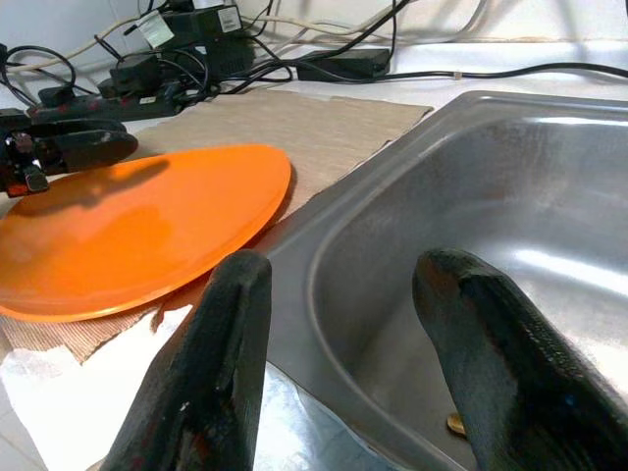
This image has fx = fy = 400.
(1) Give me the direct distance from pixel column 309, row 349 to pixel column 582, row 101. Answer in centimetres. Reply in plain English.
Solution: approx 38.0 cm
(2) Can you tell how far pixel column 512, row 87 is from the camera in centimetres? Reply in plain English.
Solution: Looks like 45.5 cm.
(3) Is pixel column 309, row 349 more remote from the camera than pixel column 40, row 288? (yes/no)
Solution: No.
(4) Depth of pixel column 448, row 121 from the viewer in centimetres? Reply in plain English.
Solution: Approximately 40.8 cm.
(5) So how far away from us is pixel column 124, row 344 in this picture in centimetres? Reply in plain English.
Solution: That's 21.2 cm.
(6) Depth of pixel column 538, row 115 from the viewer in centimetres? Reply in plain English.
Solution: 38.8 cm, roughly.
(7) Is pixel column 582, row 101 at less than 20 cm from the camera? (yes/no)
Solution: No.
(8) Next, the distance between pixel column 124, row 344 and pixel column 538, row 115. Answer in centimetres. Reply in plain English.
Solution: roughly 41.3 cm
